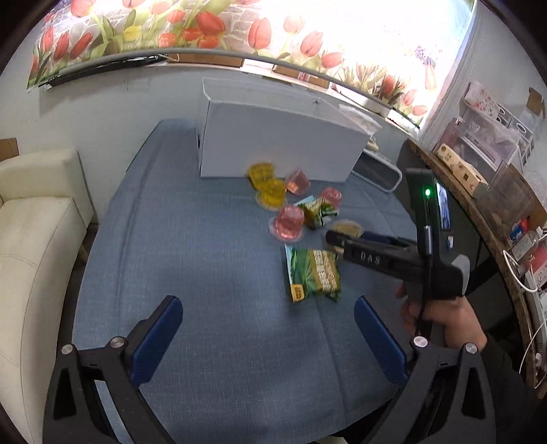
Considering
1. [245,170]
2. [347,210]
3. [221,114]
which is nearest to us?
[221,114]

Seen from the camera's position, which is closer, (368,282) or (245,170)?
(368,282)

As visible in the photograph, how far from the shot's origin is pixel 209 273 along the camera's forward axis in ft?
0.67

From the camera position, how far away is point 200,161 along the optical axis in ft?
0.90

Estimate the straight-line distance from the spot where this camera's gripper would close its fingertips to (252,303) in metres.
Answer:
0.07

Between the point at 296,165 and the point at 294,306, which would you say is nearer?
the point at 294,306

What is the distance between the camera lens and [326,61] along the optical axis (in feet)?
1.42

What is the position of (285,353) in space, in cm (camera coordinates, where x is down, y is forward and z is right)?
(10.8, 17.2, 1.4)

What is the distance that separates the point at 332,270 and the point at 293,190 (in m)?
0.15

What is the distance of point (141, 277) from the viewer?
6.93 inches

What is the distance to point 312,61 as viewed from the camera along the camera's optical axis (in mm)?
431

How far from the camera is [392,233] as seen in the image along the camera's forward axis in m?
0.35

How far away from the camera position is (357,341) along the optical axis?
19.6 cm

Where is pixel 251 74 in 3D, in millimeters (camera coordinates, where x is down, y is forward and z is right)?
(-443, 449, -52)

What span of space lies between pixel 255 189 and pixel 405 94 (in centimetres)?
75.4

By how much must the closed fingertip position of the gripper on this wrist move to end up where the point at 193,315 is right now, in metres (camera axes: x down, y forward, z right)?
(0.037, 0.041, -0.069)

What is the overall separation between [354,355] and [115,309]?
24.2 cm

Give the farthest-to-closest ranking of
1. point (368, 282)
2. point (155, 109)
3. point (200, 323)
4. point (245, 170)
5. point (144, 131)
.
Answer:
point (144, 131) > point (155, 109) > point (245, 170) > point (368, 282) > point (200, 323)

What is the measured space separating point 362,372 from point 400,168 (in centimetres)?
88.8

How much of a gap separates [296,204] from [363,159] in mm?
244

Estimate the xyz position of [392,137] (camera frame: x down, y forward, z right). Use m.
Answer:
(-0.381, 0.650, 0.475)

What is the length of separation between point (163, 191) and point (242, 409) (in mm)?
268

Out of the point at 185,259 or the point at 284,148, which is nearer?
the point at 185,259

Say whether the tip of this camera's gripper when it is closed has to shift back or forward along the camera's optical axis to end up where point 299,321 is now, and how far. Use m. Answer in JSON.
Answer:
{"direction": "forward", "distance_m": 0.065}

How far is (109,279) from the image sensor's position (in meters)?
0.16

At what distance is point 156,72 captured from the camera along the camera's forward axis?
37.7 centimetres

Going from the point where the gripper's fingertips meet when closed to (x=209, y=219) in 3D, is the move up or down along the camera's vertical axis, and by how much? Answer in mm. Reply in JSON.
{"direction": "up", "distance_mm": 54}
